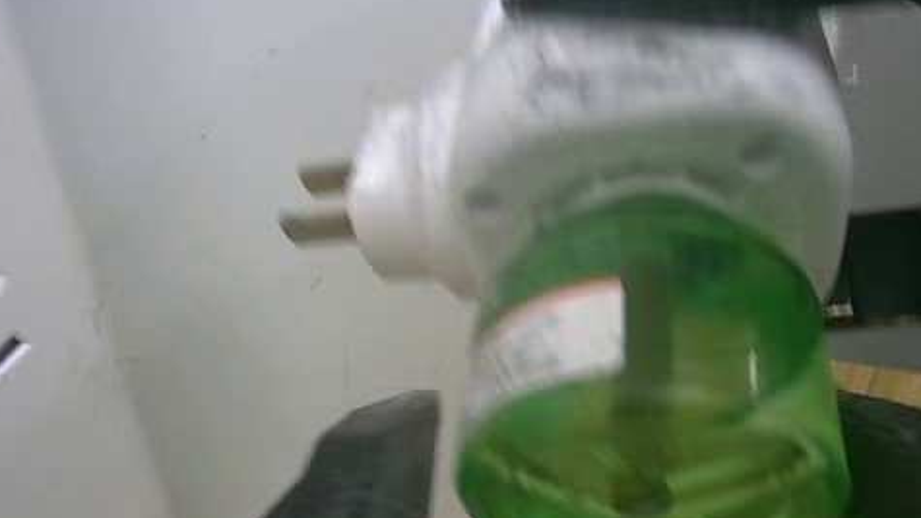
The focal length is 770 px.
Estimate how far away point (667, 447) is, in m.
0.076
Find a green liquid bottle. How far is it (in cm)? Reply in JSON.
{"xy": [650, 416], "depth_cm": 7.3}
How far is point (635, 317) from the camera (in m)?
0.076
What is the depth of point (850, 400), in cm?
8.1
